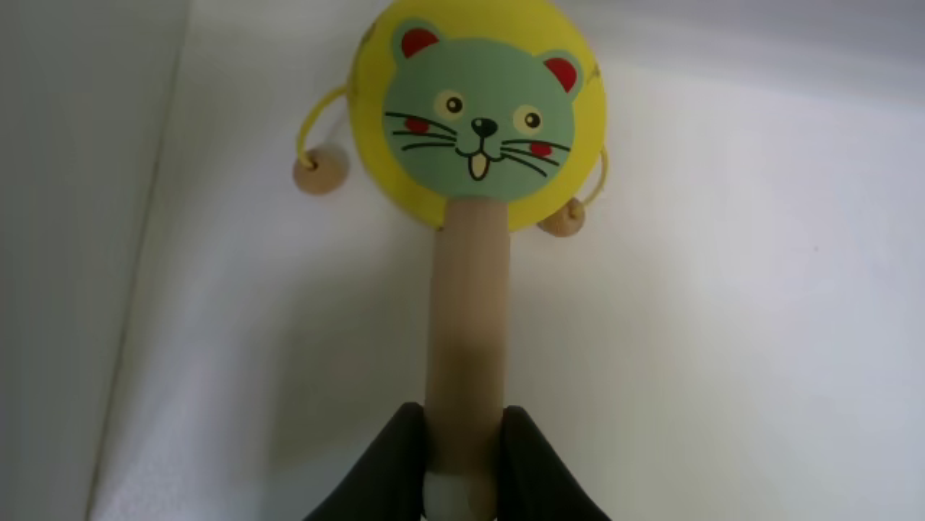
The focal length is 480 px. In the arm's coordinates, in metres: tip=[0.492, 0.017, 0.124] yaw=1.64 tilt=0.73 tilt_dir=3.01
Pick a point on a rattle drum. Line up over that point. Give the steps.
Rattle drum: at (477, 117)
Going straight down, the gripper lands at: (461, 410)
Offset right in the image ≈ -0.002 m
Offset up in the image ≈ 0.057 m
Image right, in the arm's axes = (cos(yaw), sin(yaw)) = (cos(1.64), sin(1.64)) = (-0.069, 0.998)
Image up, in the arm's axes = (-sin(yaw), cos(yaw)) = (-0.998, -0.069)
Move = offset right * image right + offset up * image up = -0.002 * (-0.069, 0.998) + 0.057 * (-0.998, -0.069) = (-0.057, -0.006) m
New position = tip + move = (0.492, 0.017) + (-0.057, -0.006) = (0.435, 0.011) m
Length of the move = sqrt((-0.057)^2 + (-0.006)^2) = 0.057 m
Lined up before the move (within 0.02 m)? 0.057 >= 0.02, so no
